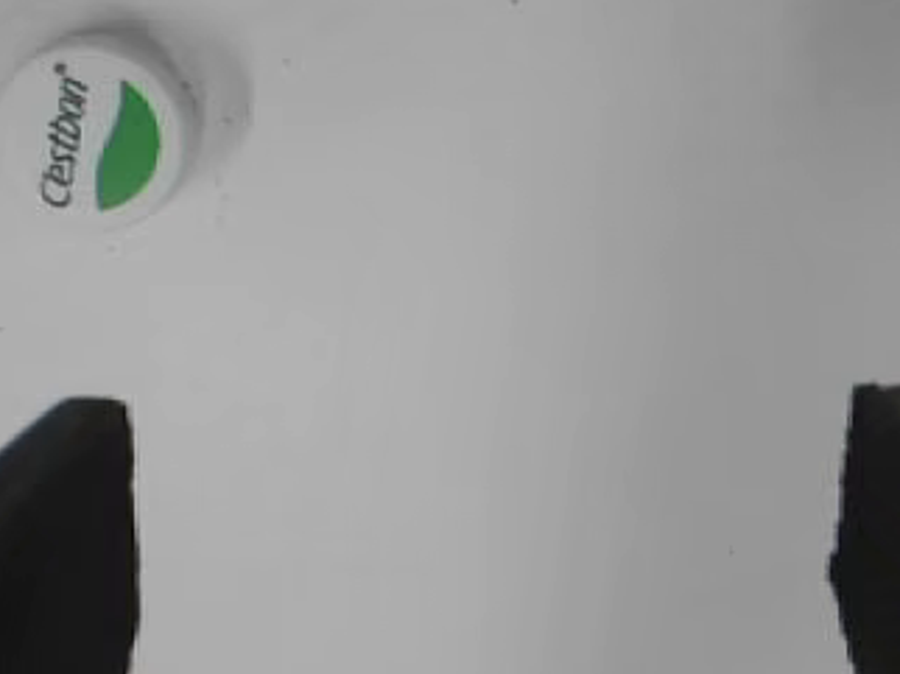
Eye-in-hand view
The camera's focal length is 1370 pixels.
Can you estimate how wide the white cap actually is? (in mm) 32 mm.
